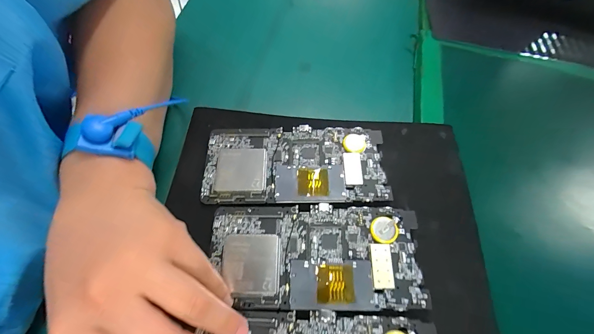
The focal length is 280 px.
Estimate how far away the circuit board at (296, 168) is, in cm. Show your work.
Edges: (202, 177), (386, 174)
True span ≈ 15.8 cm
Span in the image = √((386 − 202)² + (177 − 174)²) = 184 px
Distance from the camera = focal length × true span / span in the image = 280 × 15.8 / 184 = 24.0 cm
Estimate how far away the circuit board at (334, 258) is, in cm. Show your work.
Edges: (211, 257), (415, 257)
True span ≈ 15.0 cm
Span in the image = 415 − 211 = 204 px
Distance from the camera = focal length × true span / span in the image = 280 × 15.0 / 204 = 20.6 cm
